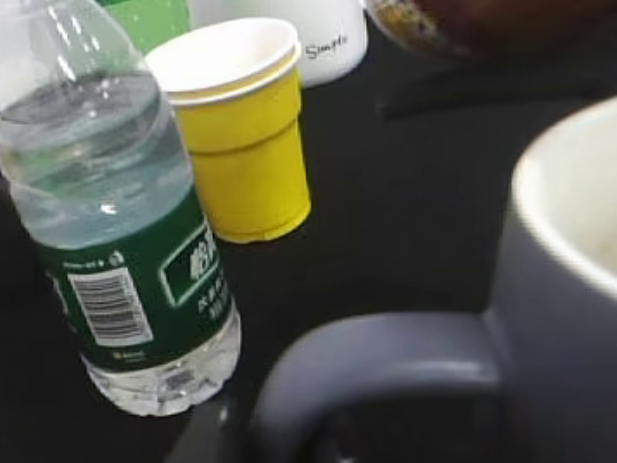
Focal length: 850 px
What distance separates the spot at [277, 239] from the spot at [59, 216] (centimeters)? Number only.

13.9

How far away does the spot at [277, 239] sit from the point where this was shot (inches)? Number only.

15.1

